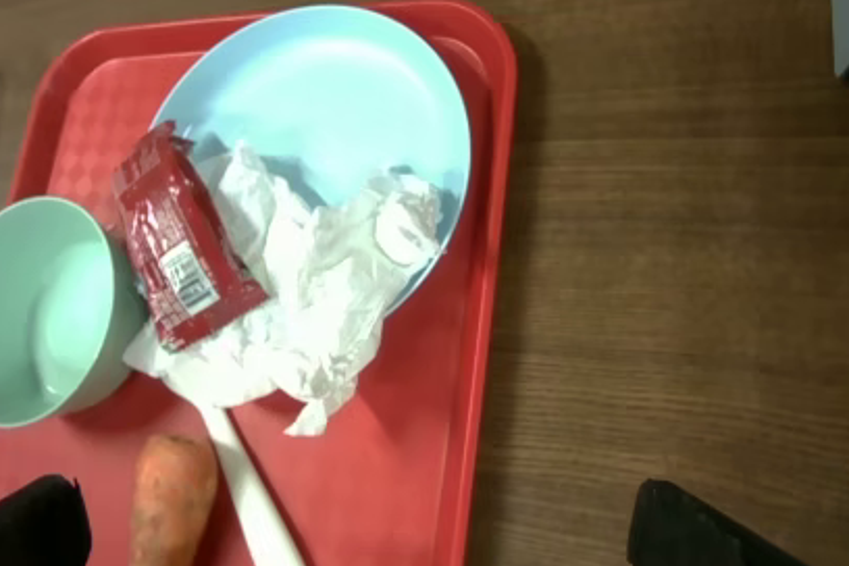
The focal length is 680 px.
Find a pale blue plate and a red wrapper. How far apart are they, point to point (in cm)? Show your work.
Pale blue plate: at (325, 86), depth ≈ 36.1 cm
Red wrapper: at (204, 292), depth ≈ 31.6 cm
Difference across the image ≈ 12.1 cm
Depth difference = 36.1 - 31.6 = 4.5 cm
Total distance = √(difference across the image² + depth difference²) = √(12.1² + 4.5²) = 12.9 cm
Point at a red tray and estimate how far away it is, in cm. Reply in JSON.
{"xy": [371, 483], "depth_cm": 30.3}
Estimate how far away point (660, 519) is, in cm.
8.6
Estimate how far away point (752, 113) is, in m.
0.287
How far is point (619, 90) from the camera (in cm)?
31.0
